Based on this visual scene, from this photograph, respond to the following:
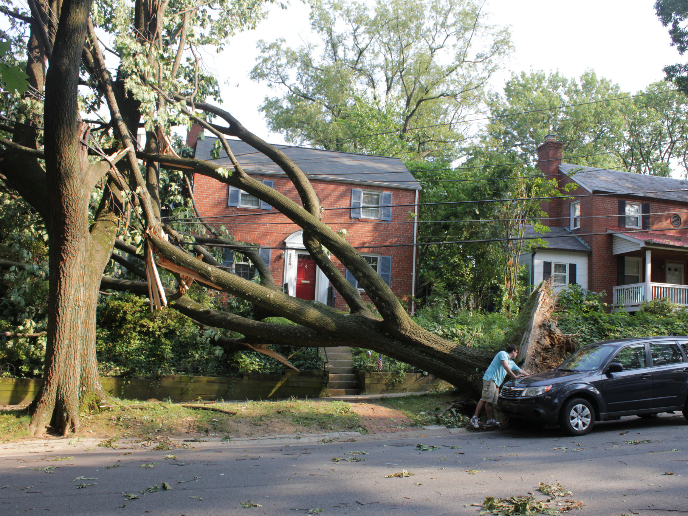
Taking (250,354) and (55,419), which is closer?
(55,419)

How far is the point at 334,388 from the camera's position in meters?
13.6

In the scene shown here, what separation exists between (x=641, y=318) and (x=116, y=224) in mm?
15431

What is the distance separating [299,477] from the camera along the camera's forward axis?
573 centimetres

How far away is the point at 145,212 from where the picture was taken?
9.97 meters

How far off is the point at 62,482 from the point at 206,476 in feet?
4.92

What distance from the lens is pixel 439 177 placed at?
83.1ft

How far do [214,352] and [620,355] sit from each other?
30.2 ft

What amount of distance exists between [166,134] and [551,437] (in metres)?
10.1

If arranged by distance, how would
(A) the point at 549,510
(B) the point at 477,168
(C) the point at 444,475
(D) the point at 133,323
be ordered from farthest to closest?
(B) the point at 477,168, (D) the point at 133,323, (C) the point at 444,475, (A) the point at 549,510

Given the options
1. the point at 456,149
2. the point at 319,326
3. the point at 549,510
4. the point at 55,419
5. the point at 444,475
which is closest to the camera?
the point at 549,510

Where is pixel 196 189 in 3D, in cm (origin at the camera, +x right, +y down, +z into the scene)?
(-604, -280, 2113)

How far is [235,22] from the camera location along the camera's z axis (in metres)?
13.9

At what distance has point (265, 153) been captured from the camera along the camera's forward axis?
40.7 ft

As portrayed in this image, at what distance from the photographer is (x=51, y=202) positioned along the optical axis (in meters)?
8.62

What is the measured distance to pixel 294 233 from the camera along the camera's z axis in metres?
21.3

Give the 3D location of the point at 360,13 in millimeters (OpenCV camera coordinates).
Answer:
(1247, -18030, 37793)

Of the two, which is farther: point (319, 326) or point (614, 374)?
point (319, 326)

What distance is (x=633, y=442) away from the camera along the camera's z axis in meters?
7.38

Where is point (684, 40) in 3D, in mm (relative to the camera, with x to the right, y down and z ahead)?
(14138, -9038, 21039)

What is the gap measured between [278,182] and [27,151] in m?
13.1

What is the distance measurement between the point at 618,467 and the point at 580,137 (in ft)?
126

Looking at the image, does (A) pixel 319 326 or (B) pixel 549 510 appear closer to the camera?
(B) pixel 549 510
